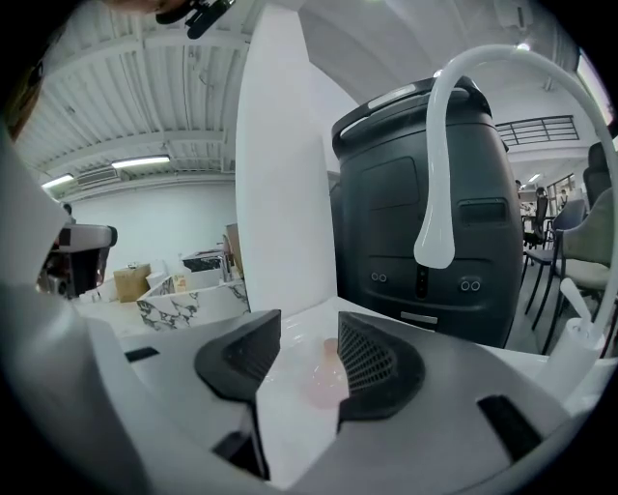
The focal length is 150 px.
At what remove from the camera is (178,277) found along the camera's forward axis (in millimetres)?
596

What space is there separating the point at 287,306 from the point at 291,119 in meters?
0.53

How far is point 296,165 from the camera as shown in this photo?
36.3 centimetres

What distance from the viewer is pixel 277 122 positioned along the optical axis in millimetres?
327

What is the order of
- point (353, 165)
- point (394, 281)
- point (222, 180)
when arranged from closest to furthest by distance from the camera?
1. point (394, 281)
2. point (353, 165)
3. point (222, 180)

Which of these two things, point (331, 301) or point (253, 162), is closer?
point (253, 162)

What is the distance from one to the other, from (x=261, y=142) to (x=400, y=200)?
1.227 ft

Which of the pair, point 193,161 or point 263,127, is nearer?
point 263,127

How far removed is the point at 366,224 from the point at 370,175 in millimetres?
143

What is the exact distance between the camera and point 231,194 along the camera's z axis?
3.48 m

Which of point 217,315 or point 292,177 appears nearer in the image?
point 292,177

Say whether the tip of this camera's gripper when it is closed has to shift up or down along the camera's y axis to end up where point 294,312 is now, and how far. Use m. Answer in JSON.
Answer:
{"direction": "down", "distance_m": 0.136}

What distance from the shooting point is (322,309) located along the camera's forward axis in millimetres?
346

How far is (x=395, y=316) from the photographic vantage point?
0.35 meters

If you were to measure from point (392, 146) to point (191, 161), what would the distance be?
392.0 cm

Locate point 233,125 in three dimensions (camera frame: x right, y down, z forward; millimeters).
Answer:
(-1118, -1719, 1642)

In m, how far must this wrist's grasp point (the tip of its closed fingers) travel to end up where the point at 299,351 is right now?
0.20

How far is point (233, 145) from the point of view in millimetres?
2127

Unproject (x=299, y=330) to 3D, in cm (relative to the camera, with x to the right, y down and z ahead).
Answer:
(-2.1, 19.1, 28.7)

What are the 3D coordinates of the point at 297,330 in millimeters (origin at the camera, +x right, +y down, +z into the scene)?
(-25, 191, 287)

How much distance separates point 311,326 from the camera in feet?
0.97

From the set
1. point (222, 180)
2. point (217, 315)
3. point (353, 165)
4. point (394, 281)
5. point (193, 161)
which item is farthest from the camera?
point (222, 180)

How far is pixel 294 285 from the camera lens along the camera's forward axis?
36.5 centimetres

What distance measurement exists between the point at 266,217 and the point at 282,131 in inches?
9.73

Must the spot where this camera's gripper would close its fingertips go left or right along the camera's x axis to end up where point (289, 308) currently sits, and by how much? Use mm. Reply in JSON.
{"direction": "left", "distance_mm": 46}

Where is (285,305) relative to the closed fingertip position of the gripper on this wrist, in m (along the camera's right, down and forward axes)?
(-0.055, 0.109, 0.245)

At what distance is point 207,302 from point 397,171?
0.78m
